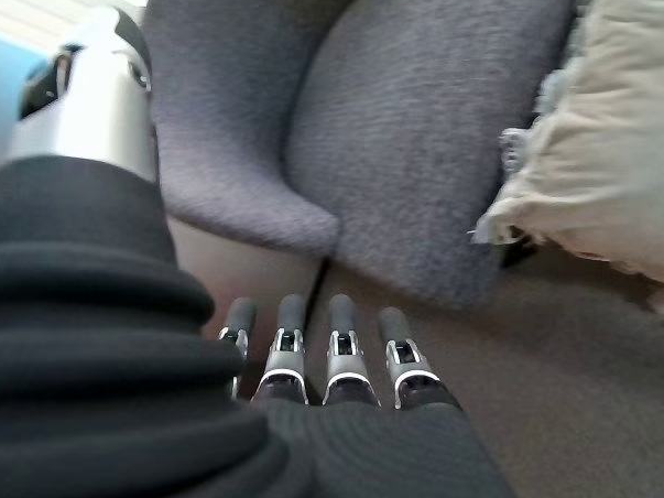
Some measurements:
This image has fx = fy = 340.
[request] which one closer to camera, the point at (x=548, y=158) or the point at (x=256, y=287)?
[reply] The point at (x=548, y=158)
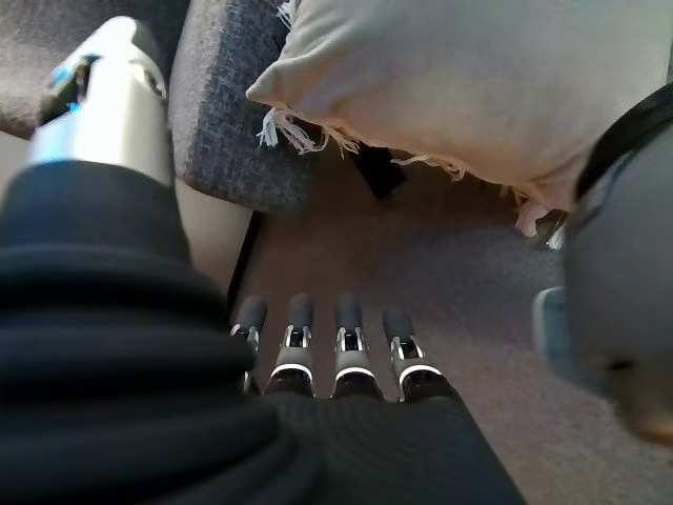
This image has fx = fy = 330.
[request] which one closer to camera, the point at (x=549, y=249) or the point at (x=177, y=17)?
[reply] The point at (x=549, y=249)
